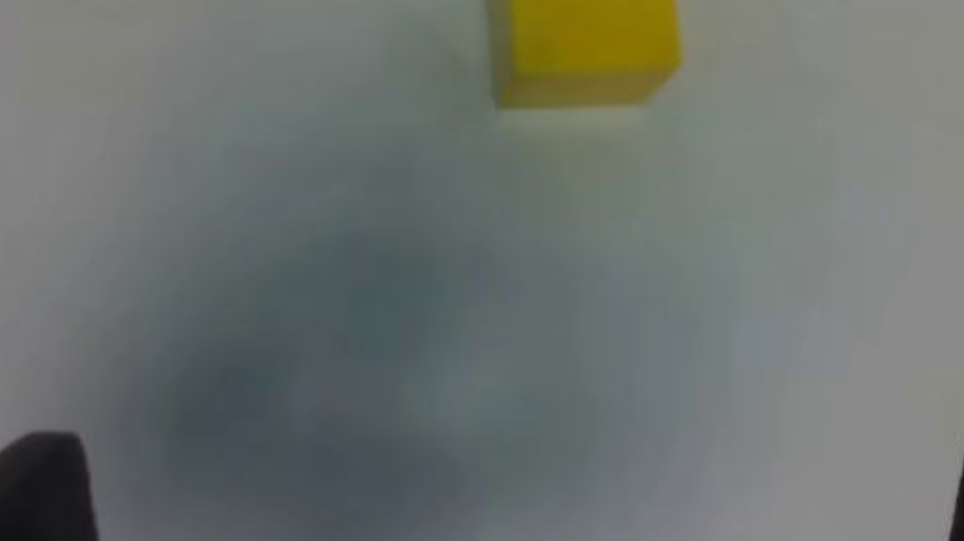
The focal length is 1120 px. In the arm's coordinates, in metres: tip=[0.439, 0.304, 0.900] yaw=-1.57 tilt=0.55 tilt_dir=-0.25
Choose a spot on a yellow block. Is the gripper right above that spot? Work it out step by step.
Yellow block: pixel (583, 4)
Going straight down, the gripper lands at: (427, 400)
Offset right in the picture ≈ 0.032 m
Offset up in the picture ≈ 0.088 m
Picture right, in the arm's axes = (cos(yaw), sin(yaw)) = (cos(-1.57), sin(-1.57)) = (0.001, -1.000)
Picture up, in the arm's axes = (-sin(yaw), cos(yaw)) = (1.000, 0.001)
Move = offset right * picture right + offset up * picture up = 0.032 * (0.001, -1.000) + 0.088 * (1.000, 0.001) = (0.088, -0.032) m
Target = tip + move = (0.439, 0.304) + (0.088, -0.032) = (0.527, 0.272) m
Distance to move = sqrt(0.088^2 + (-0.032)^2) = 0.094 m
Lined up (within 0.02 m)? 0.094 >= 0.02, so no
